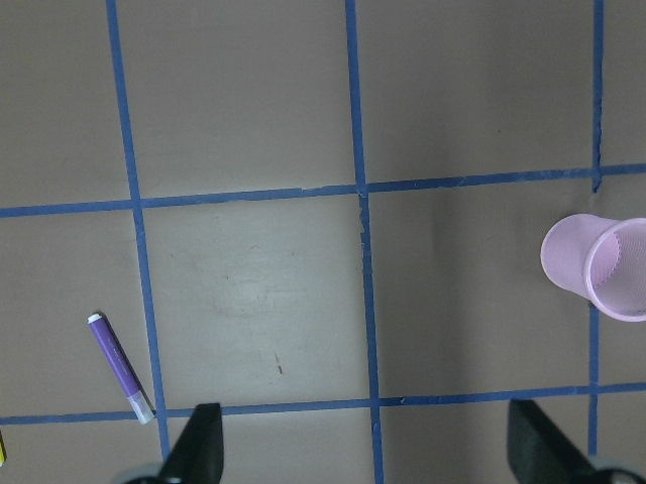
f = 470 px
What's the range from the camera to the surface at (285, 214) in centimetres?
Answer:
49.6cm
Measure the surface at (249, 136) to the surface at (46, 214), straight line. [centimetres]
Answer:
23.5cm
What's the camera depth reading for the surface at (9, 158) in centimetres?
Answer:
49.5cm
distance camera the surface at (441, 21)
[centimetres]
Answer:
46.5cm
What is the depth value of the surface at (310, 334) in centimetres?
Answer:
51.4cm
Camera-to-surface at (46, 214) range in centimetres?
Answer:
50.2cm
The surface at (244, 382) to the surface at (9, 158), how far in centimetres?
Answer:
34.8cm
